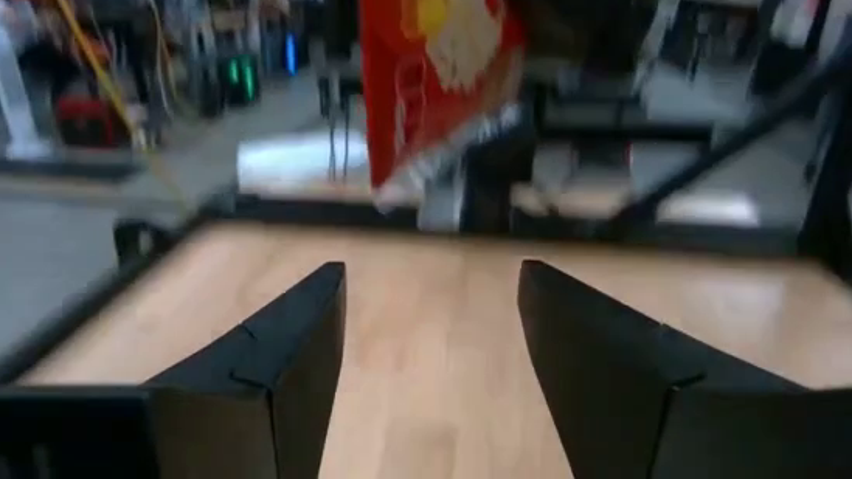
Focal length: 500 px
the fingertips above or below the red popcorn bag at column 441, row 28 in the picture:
below
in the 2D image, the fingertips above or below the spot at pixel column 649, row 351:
above
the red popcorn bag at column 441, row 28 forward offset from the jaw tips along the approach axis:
8.7 cm
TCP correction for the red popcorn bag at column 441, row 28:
0.8 cm right; 5.3 cm up
